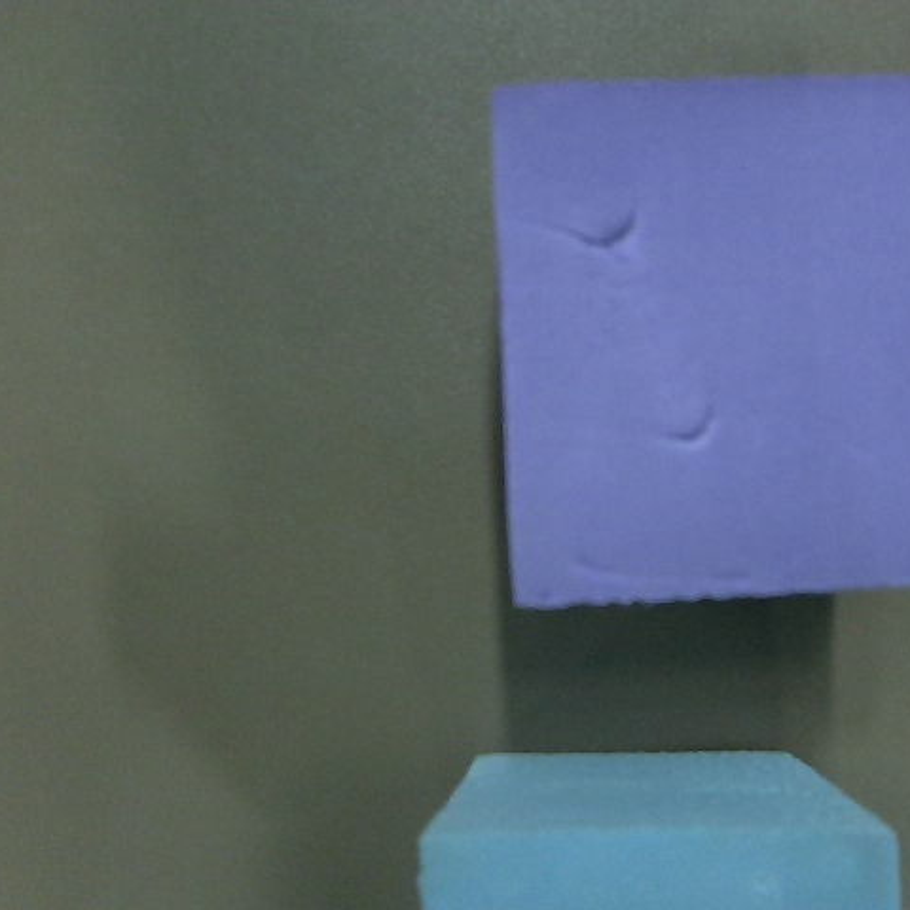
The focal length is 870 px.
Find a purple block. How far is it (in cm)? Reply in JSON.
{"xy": [761, 345], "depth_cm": 10.2}
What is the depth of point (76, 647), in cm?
16.1
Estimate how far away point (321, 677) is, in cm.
16.3
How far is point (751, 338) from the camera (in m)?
0.10
